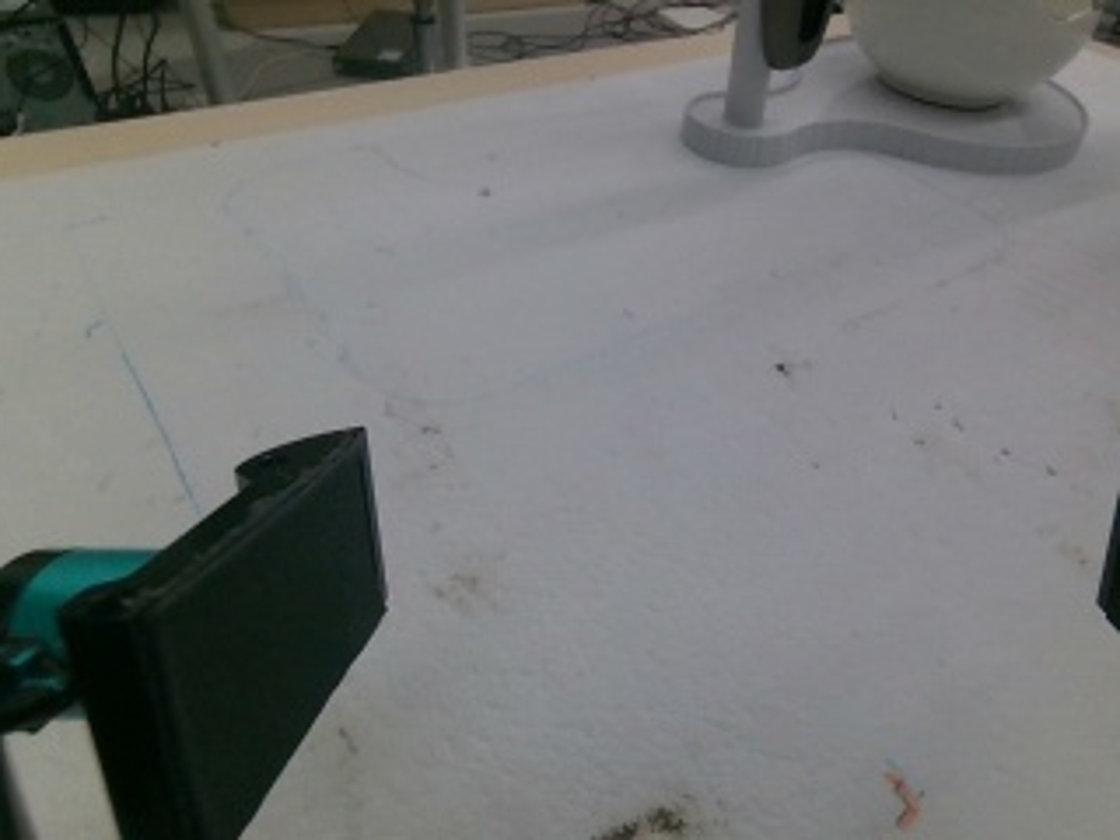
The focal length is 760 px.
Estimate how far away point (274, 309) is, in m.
0.26
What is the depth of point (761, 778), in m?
0.16
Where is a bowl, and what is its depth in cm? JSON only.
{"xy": [960, 54], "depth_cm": 38.0}
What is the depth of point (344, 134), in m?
0.37
